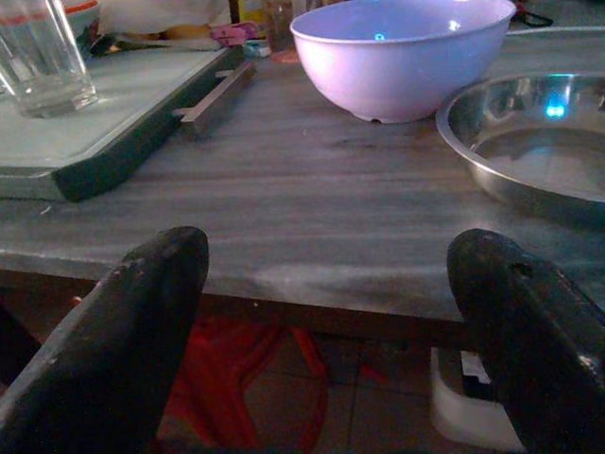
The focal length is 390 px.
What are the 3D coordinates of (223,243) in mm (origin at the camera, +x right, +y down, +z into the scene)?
(-40, 8, 184)

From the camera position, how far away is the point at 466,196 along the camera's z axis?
19.0cm

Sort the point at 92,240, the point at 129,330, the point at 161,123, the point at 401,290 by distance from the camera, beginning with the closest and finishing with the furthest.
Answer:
the point at 129,330, the point at 401,290, the point at 92,240, the point at 161,123

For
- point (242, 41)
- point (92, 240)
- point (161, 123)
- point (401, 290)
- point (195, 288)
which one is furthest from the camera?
point (242, 41)

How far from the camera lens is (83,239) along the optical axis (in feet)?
0.649

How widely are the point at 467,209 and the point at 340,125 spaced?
11.9cm

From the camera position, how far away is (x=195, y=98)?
337mm

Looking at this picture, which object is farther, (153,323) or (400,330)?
(400,330)

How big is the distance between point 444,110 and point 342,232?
0.286 ft

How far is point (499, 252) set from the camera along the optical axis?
0.081 metres

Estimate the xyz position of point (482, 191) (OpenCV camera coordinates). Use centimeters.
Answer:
(8.8, -1.7, 19.0)

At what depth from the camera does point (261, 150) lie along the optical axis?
255mm

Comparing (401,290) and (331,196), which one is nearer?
(401,290)

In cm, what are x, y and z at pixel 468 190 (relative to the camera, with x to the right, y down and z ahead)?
(8.2, -1.8, 19.3)

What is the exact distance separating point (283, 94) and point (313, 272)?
220mm

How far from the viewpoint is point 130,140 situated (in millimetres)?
253

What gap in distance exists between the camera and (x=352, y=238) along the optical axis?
177 mm

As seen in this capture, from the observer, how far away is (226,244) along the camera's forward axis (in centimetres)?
18.3

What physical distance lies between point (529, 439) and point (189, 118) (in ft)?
0.883

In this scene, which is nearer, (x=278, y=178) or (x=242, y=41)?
(x=278, y=178)

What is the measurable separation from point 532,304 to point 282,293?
112 millimetres

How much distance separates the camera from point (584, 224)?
0.156 meters

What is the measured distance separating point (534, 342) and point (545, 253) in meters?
0.105
